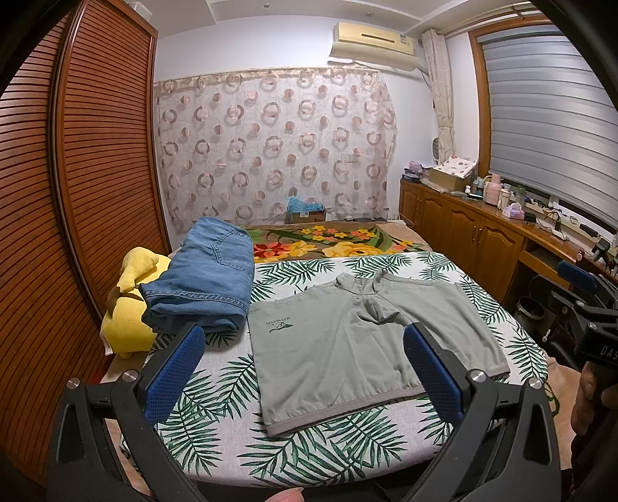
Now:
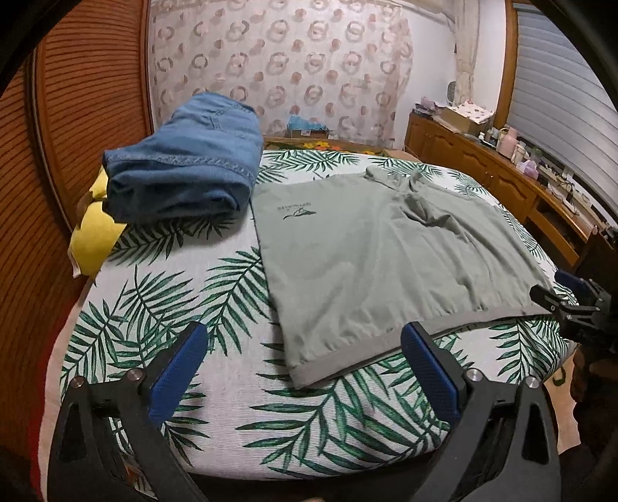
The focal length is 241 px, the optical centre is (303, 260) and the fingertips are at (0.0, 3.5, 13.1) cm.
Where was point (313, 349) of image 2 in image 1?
[280, 416]
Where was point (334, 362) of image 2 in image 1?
[292, 423]
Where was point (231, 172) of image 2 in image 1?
[231, 305]
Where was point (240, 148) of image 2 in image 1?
[236, 282]
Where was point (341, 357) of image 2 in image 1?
[296, 421]
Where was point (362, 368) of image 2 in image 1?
[310, 427]
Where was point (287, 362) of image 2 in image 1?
[264, 423]
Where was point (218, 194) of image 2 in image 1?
[223, 322]
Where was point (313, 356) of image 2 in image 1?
[279, 420]
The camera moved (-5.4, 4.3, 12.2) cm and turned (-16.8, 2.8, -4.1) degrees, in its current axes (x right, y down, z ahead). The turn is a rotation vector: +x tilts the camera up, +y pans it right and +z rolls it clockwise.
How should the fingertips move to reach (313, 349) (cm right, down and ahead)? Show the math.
Match in image 1: (280, 416)
Lens distortion: too large to triangulate
Depth ~ 14.8 cm
Right of the camera ~ 0.7 cm
Down from the camera ~ 5.8 cm
Offset = (right, down, depth) - fingertips = (0.7, 5.8, 14.8) - (0.0, 3.5, 13.1) = (0.7, 2.3, 1.7) cm
Would closing now pinch that exact spot? no
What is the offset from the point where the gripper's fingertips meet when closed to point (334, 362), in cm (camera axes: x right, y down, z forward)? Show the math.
Match in image 1: (292, 423)
Lens distortion: too large to triangulate
Depth ~ 14.1 cm
Right of the camera ~ 2.0 cm
Down from the camera ~ 6.4 cm
Offset = (right, down, depth) - fingertips = (2.0, 6.4, 14.1) - (0.0, 3.5, 13.1) = (2.0, 2.9, 1.0) cm
Would closing now pinch that exact spot? no
